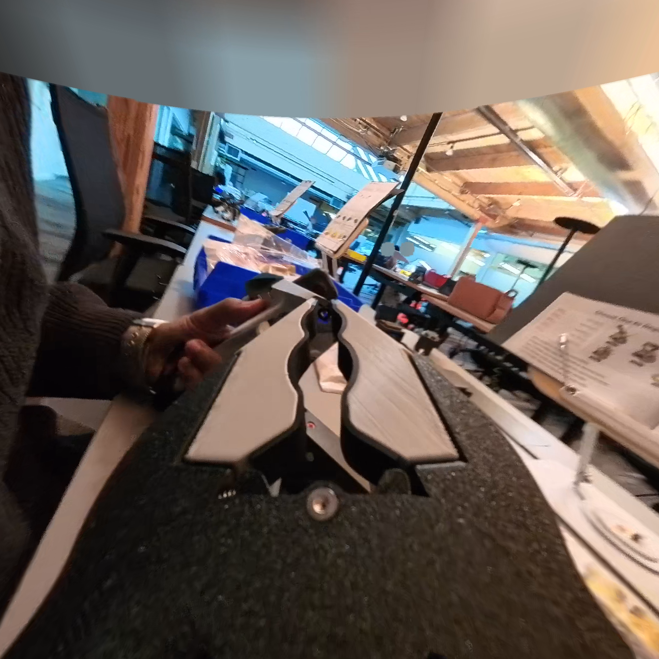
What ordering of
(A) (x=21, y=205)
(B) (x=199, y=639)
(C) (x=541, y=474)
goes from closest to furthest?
(B) (x=199, y=639) < (A) (x=21, y=205) < (C) (x=541, y=474)

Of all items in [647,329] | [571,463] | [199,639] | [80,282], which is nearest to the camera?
[199,639]

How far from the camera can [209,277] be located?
406 mm

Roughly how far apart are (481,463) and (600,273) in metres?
0.515

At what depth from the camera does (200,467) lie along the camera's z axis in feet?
0.204

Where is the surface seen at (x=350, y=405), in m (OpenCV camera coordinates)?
(0.006, 0.021, 0.077)

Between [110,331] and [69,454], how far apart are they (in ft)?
0.319

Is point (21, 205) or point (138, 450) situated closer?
point (138, 450)

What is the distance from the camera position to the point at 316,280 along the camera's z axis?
1.027ft

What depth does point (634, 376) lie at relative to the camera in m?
0.317

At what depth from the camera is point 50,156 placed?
3.510m

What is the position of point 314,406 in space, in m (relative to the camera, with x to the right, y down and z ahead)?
(-0.018, 0.097, 0.349)

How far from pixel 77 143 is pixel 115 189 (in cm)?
30.1

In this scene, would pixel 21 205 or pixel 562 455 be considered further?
pixel 562 455

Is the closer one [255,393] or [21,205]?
[255,393]

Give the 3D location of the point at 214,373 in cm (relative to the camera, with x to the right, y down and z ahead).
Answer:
(-3.6, 1.4, 8.8)

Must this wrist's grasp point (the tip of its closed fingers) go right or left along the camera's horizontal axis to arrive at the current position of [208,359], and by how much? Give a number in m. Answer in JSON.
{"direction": "left", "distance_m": 0.095}

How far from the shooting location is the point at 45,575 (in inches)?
5.31

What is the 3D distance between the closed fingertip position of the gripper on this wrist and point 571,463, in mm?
599

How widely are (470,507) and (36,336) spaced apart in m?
0.244

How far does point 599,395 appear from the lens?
0.328 meters

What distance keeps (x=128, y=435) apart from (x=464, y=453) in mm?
250

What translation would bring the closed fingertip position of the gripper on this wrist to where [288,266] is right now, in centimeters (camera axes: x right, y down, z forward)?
(-9.5, -13.3, 49.2)

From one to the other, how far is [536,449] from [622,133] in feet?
13.511

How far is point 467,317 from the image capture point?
2073 millimetres

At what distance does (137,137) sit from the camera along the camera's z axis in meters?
1.408

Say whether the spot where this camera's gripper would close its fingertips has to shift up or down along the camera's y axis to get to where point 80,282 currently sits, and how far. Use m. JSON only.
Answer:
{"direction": "up", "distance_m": 0.143}
